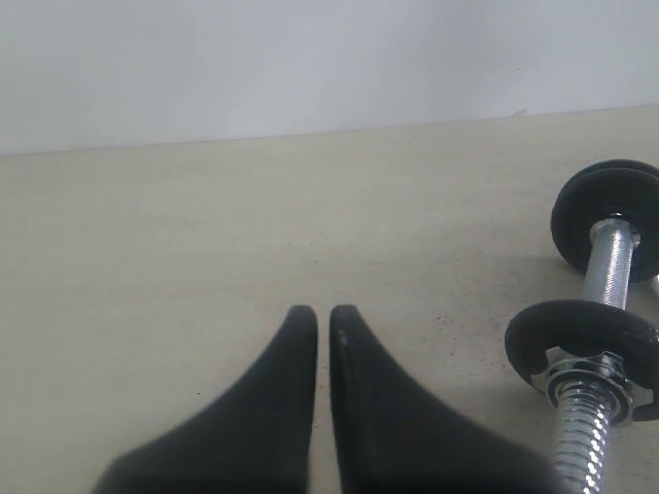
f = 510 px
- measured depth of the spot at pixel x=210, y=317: 0.379 m
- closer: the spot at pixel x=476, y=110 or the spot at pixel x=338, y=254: the spot at pixel x=338, y=254
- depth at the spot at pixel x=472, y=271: 0.416 m
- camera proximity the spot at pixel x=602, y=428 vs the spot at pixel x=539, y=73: the spot at pixel x=602, y=428
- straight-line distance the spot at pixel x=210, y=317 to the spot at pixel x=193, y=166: 0.258 m
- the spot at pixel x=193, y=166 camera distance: 0.587 m
